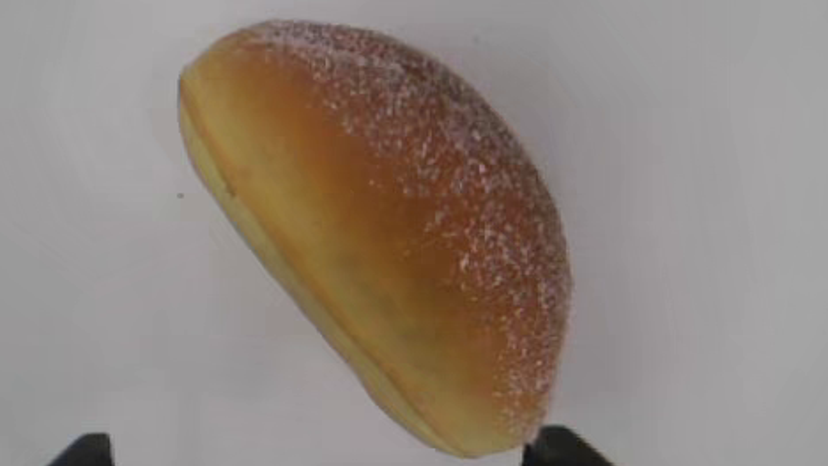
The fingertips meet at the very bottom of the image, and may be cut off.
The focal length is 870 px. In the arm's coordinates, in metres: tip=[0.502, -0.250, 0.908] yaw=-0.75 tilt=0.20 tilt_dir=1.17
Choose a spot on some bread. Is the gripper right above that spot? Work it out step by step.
Bread: pixel (393, 220)
Going straight down, the gripper lands at: (332, 321)
Error right in the picture: about 0.013 m
Error up in the picture: about 0.023 m
Picture right, in the arm's axes = (cos(yaw), sin(yaw)) = (cos(-0.75), sin(-0.75)) = (0.732, -0.682)
Picture up, in the arm's axes = (-sin(yaw), cos(yaw)) = (0.682, 0.732)
Move = error right * picture right + error up * picture up = 0.013 * (0.732, -0.682) + 0.023 * (0.682, 0.732) = (0.025, 0.008) m
New position = tip + move = (0.502, -0.250) + (0.025, 0.008) = (0.527, -0.242) m
Distance to move = sqrt(0.025^2 + 0.008^2) = 0.026 m
Lined up (within 0.02 m)? 0.026 >= 0.02, so no
